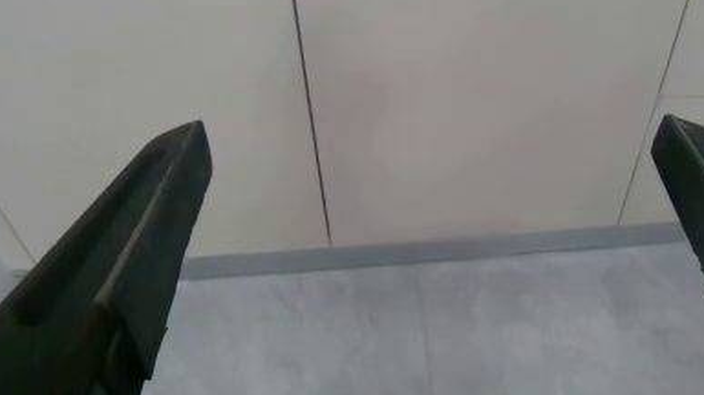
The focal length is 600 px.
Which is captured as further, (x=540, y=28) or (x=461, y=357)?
(x=461, y=357)

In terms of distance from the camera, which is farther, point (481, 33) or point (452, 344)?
point (452, 344)

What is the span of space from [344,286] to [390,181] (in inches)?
9.79

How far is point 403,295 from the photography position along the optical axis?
949mm

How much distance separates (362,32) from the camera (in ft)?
2.064

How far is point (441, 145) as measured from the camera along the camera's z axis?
74.7 centimetres

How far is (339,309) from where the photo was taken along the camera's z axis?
0.941 meters

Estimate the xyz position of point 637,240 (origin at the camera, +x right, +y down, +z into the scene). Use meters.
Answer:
(0.479, 0.072, 0.968)

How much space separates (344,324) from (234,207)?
258 mm

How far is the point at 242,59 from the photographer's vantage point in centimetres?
64.8

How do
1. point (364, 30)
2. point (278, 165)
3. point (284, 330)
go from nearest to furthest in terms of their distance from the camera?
point (364, 30) < point (278, 165) < point (284, 330)

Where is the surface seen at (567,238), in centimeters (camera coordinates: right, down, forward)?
(35.8, 6.7, 96.4)

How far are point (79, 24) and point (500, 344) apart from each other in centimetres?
68.6

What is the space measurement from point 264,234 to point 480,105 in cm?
35.4

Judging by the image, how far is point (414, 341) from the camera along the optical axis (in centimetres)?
89.4

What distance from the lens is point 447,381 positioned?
33.35 inches

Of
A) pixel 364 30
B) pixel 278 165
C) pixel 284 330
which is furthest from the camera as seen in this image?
pixel 284 330

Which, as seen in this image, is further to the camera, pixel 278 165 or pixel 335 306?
pixel 335 306

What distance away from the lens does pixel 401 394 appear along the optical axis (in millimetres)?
841

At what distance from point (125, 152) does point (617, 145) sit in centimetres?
62.1

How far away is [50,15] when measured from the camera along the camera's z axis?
1.973 ft

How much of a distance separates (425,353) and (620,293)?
1.067 feet

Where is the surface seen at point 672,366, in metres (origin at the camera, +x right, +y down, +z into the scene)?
(0.457, 0.241, 0.825)
